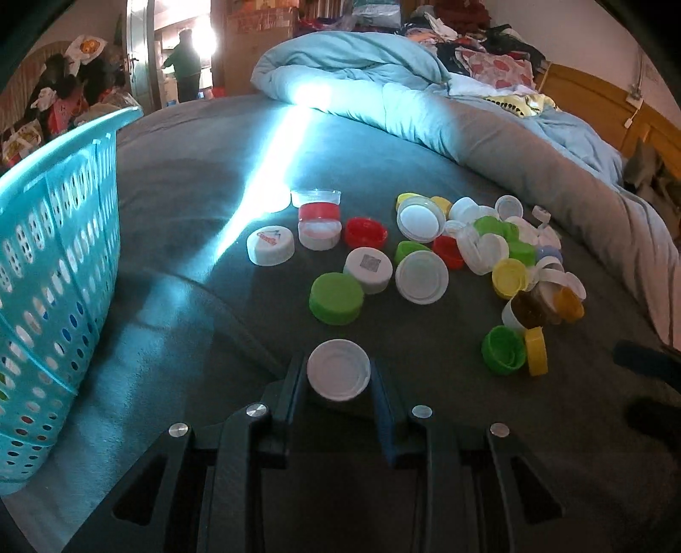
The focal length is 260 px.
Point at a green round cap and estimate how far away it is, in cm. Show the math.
Pixel: (336, 299)
Opposite edges: (330, 325), (342, 272)
Size in pixels = sqrt((342 - 330)^2 + (325 - 272)^2) = 54 px
True size ≈ 3.0 cm
Distance = focal length * true size / size in pixels = 260 * 3.0 / 54 = 14.4 cm
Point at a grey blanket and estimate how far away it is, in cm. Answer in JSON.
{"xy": [178, 204], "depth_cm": 20.9}
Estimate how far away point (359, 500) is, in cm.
8.0
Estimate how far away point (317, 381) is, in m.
0.11
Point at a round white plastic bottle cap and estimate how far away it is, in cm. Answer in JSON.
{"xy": [339, 369], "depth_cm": 11.1}
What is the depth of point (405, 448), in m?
0.07
